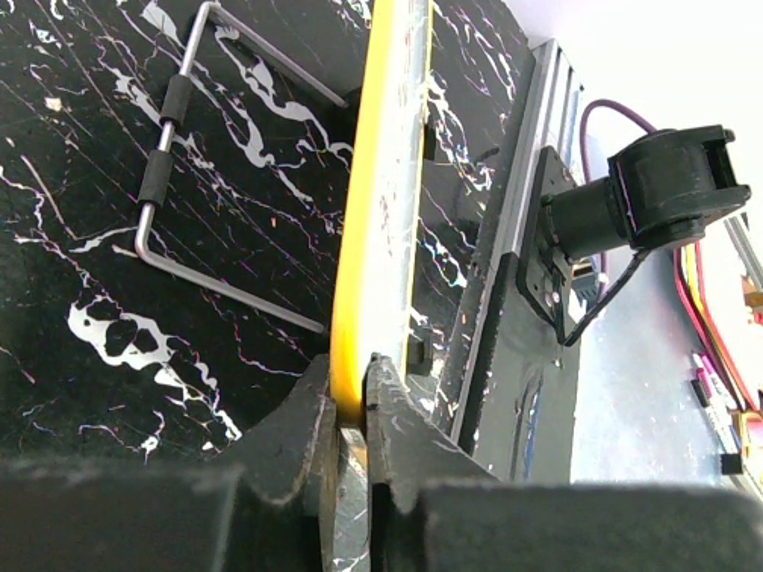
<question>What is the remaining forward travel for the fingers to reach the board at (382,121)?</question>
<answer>1 inch.</answer>
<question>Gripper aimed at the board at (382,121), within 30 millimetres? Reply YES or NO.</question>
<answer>NO</answer>
